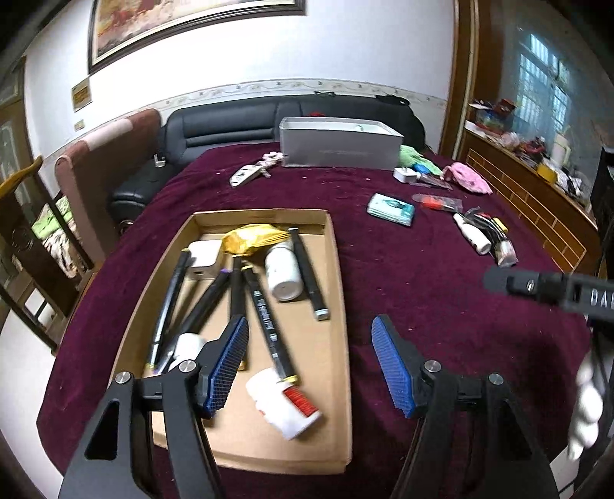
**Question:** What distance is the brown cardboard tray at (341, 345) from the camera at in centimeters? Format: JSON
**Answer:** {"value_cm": 18.3}

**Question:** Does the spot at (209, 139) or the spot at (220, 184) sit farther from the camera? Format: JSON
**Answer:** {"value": "spot at (209, 139)"}

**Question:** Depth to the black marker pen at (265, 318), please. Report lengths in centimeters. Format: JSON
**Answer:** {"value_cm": 21.4}

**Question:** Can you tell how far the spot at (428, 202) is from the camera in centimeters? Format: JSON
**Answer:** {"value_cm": 40.7}

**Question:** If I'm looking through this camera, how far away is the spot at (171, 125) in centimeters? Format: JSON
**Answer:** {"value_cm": 119.2}

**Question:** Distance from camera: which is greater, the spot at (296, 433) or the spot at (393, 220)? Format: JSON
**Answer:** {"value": "spot at (393, 220)"}

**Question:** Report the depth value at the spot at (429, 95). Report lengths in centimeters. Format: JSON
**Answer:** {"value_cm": 132.7}

